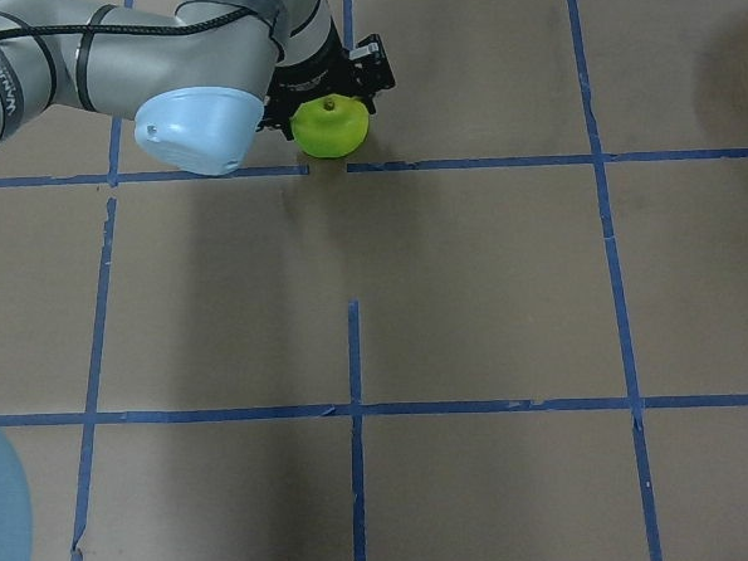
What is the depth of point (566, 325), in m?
0.81
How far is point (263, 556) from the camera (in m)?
0.74
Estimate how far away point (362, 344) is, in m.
0.81
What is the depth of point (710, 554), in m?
0.72
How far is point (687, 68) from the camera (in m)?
0.91
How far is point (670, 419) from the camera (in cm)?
76.8
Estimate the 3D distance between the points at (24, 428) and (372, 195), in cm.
38.9
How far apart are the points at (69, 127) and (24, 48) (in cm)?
37.4
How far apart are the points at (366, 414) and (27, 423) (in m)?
0.31
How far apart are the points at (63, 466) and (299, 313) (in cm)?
24.9
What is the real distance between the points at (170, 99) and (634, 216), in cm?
49.8
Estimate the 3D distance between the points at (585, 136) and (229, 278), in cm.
38.3
